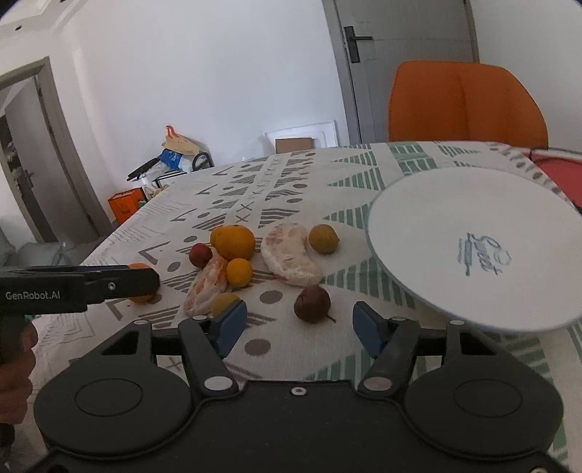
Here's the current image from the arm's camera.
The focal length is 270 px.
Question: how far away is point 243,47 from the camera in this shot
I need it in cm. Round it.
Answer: Roughly 137 centimeters

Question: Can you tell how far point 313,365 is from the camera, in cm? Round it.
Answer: Roughly 16 centimeters

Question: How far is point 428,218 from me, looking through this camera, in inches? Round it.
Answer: Roughly 9 inches

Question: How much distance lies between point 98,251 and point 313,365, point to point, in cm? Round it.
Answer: Roughly 40 centimeters

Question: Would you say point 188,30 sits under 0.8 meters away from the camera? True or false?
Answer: False

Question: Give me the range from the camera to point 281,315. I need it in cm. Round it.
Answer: Roughly 20 centimeters

